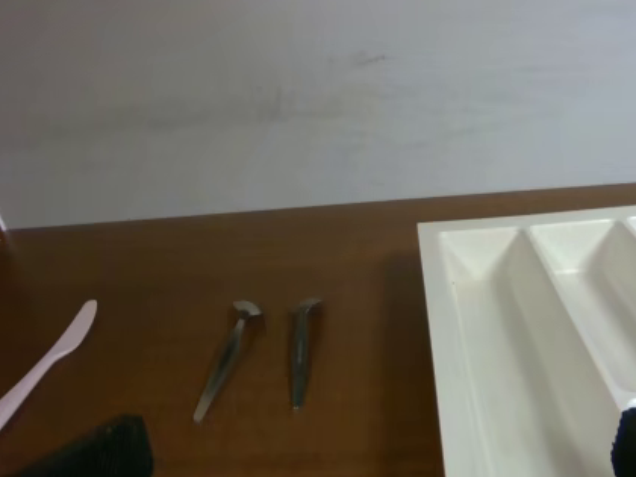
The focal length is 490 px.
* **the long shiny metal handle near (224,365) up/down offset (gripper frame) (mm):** down: 160
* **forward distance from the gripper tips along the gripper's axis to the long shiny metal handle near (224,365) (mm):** 227
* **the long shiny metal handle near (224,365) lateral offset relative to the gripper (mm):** left: 122
